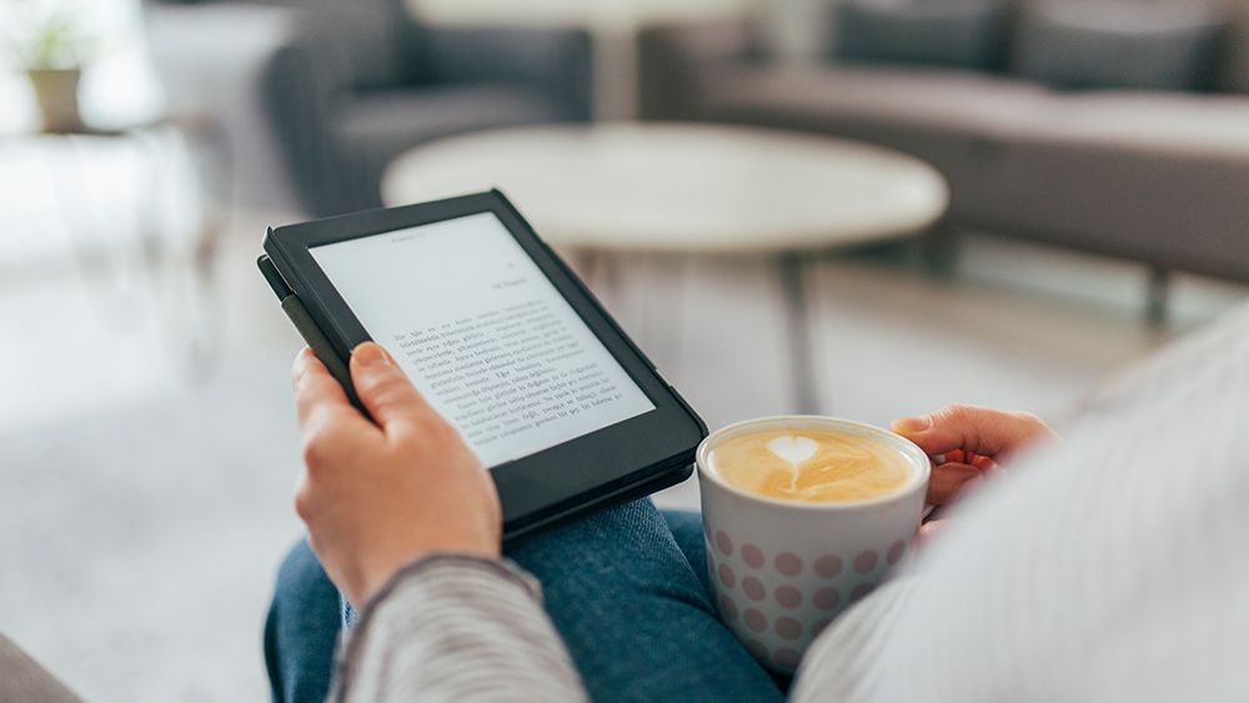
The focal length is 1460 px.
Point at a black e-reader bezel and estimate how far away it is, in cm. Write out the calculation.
Location: (552, 467)
Edge pixels: (316, 220), (676, 482)
Size in pixels = √((676 - 316)² + (482 - 220)²) = 445 px
Real size ≈ 19.3 cm
Depth = focal length · real size / size in pixels = 1460 · 19.3 / 445 = 63.3 cm
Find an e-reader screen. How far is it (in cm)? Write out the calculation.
Location: (483, 335)
Edge pixels: (349, 240), (608, 425)
Size in pixels = √((608 - 349)² + (425 - 240)²) = 318 px
Real size ≈ 14.1 cm
Depth = focal length · real size / size in pixels = 1460 · 14.1 / 318 = 64.7 cm
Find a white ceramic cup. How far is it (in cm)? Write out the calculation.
Location: (799, 546)
Edge pixels: (722, 616), (914, 446)
Size in pixels = √((914 - 722)² + (616 - 446)²) = 256 px
Real size ≈ 10.1 cm
Depth = focal length · real size / size in pixels = 1460 · 10.1 / 256 = 57.6 cm
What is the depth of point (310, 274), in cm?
62.8
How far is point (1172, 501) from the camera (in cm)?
41.2
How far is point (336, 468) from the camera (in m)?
0.538
